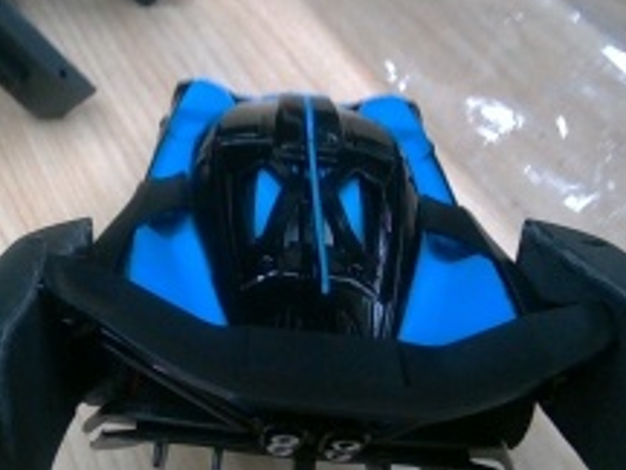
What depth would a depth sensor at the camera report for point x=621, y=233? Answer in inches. 8.0
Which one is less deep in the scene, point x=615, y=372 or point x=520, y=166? point x=615, y=372
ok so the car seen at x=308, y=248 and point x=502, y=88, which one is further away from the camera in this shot point x=502, y=88
